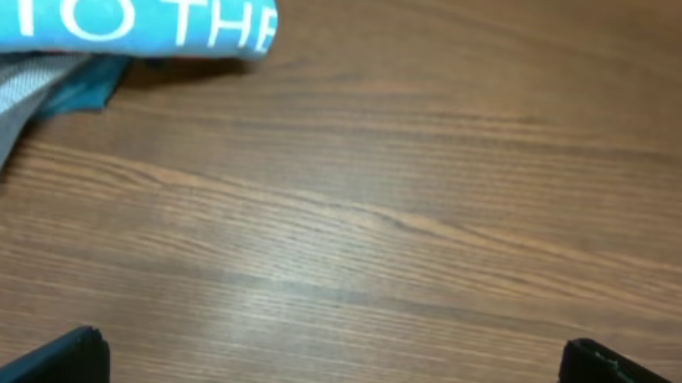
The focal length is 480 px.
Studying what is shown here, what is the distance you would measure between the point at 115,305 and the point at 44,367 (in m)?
0.283

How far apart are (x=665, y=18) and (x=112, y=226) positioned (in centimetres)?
62.9

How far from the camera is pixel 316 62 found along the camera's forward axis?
1.373 feet

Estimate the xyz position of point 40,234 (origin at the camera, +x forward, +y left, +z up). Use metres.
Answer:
(0.329, 0.210, -0.030)

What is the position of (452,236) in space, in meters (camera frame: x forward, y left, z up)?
(0.414, -0.096, -0.039)

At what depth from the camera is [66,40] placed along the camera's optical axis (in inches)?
10.82

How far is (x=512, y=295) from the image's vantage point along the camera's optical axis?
0.416 metres

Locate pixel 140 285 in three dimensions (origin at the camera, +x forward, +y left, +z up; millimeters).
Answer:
(339, 143, -67)

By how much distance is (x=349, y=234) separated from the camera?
389 mm

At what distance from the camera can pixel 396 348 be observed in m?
0.377

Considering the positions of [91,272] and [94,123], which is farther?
[94,123]

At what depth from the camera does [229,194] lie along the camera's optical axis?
37.1cm

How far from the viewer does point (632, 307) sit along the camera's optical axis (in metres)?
0.446

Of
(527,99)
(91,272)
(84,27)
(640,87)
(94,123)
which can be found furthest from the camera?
(640,87)

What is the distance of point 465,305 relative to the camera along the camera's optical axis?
15.82 inches

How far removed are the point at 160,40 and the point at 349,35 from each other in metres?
0.185

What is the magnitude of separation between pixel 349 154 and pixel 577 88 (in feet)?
0.865

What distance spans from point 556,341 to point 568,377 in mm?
366

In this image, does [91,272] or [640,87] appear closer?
[91,272]

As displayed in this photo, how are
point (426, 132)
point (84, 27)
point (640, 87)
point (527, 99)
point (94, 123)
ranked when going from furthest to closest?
point (640, 87)
point (527, 99)
point (426, 132)
point (94, 123)
point (84, 27)

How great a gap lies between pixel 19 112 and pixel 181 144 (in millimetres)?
108

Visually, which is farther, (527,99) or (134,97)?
(527,99)

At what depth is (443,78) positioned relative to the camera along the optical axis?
451 mm
